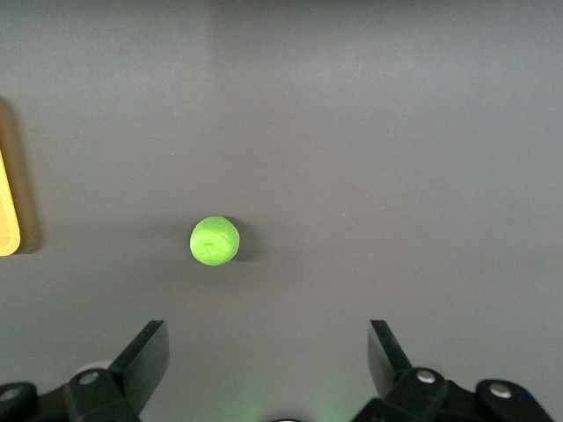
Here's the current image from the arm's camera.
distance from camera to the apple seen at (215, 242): 20.1 in.
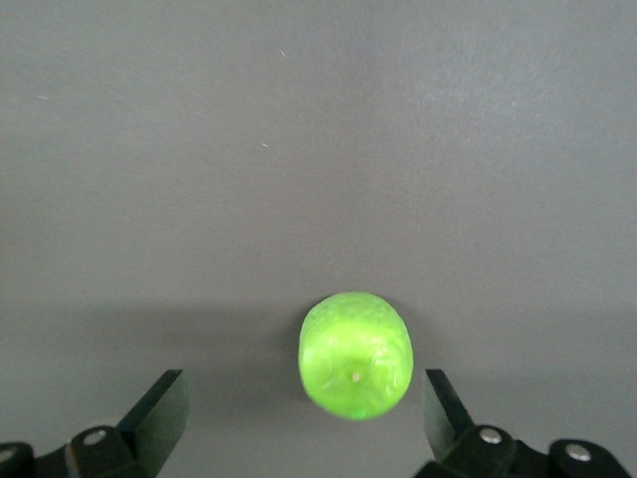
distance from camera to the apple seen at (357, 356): 8.8 in.
